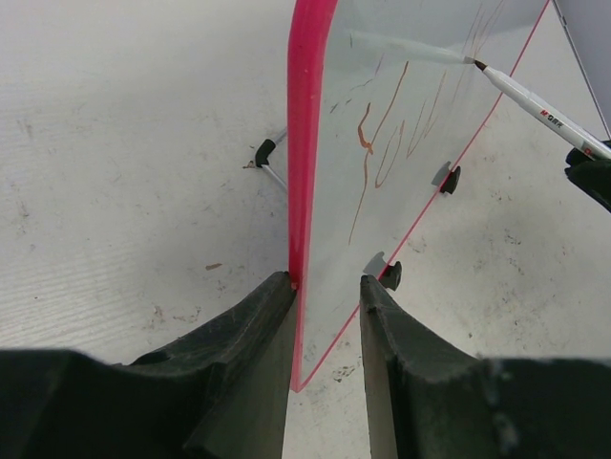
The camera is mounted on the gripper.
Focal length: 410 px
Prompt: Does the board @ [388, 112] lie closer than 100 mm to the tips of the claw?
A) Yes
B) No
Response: A) Yes

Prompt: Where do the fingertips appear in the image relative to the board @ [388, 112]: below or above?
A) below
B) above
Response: A) below

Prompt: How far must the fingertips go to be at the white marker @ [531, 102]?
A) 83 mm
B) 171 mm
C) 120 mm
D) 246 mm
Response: B) 171 mm

